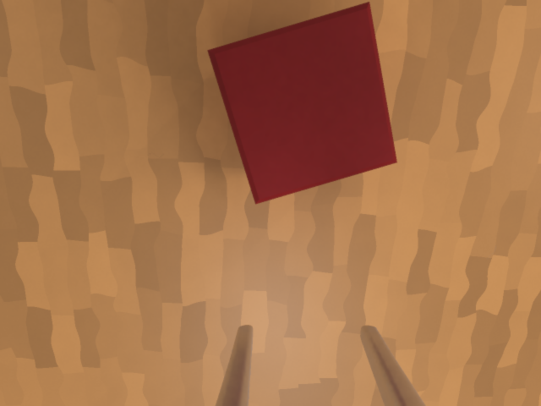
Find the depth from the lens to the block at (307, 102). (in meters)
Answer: It's roughly 0.081 meters from the lens.
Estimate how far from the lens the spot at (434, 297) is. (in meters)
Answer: That's 0.145 meters.
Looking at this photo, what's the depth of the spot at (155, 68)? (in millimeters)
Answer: Its depth is about 112 millimeters.
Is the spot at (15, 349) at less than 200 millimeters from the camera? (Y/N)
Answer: Y
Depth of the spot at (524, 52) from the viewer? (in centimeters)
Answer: Around 11.9 centimeters.
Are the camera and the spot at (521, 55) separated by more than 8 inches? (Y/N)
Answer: N
